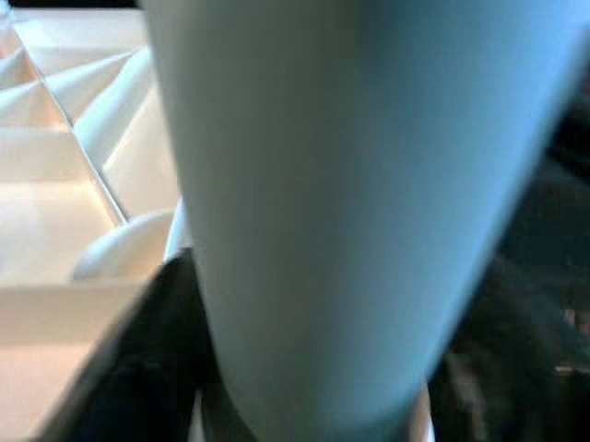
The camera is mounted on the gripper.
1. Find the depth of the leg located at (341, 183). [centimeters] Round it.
The depth is 5 centimeters.
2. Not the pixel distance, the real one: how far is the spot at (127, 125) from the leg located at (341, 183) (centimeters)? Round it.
Approximately 24 centimeters.
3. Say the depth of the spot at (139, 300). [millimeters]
The spot at (139, 300) sits about 65 millimeters away.
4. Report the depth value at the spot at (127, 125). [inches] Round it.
Around 10 inches.
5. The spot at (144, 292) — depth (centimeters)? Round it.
7 centimeters from the camera.
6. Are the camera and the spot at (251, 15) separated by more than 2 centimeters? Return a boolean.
True
